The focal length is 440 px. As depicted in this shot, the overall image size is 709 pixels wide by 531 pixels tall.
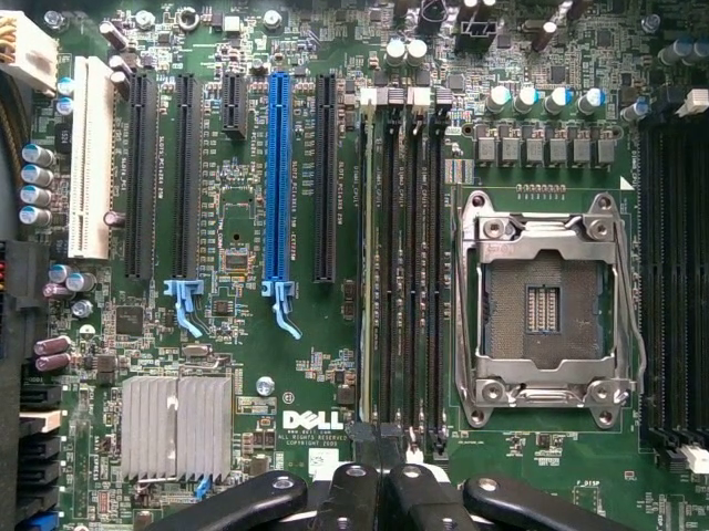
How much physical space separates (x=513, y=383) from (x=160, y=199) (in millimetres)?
176

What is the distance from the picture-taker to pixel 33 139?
0.198 meters

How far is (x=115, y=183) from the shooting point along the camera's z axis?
0.197 metres

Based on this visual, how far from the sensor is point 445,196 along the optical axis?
7.66 inches

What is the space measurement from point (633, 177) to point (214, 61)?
0.197 m

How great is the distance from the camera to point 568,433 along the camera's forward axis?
19.1cm

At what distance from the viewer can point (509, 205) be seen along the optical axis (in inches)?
7.65

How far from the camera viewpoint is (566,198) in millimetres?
194

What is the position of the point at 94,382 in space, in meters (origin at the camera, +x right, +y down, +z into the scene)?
(-0.116, 0.050, 0.194)

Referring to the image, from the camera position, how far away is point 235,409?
19.2 cm

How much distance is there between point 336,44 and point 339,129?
40 millimetres

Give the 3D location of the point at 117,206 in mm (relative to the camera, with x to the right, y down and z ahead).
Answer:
(-107, -29, 196)

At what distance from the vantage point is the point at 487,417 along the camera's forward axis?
190 millimetres

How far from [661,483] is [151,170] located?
10.42 inches

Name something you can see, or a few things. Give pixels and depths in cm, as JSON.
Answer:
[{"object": "processor socket", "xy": [547, 304], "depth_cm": 19.1}, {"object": "motherboard", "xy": [311, 375], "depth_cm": 19.3}]
